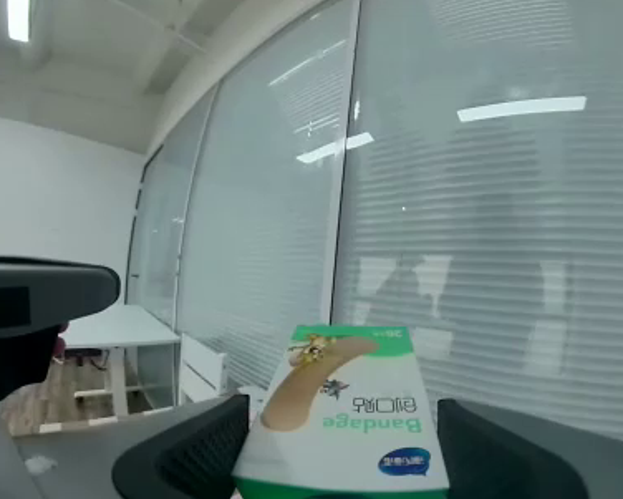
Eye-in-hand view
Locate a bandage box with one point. 342,441
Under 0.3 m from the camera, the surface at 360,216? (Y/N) N
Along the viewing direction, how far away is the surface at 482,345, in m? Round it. 0.35
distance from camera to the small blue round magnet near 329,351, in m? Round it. not in view
